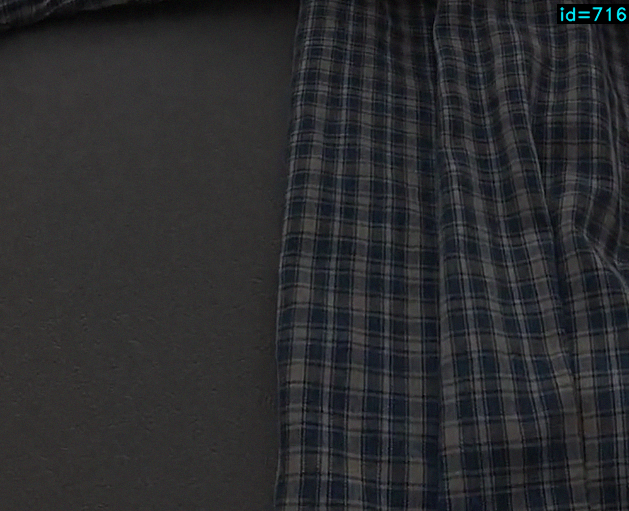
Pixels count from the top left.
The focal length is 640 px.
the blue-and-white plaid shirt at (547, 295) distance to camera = 7.8in
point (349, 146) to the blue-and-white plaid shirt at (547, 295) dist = 3.5in
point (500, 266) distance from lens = 8.1in
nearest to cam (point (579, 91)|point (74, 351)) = point (74, 351)
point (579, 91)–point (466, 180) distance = 2.4in
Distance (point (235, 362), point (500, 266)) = 3.6in
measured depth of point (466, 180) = 8.8in
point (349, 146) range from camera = 9.2in
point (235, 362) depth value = 7.6in
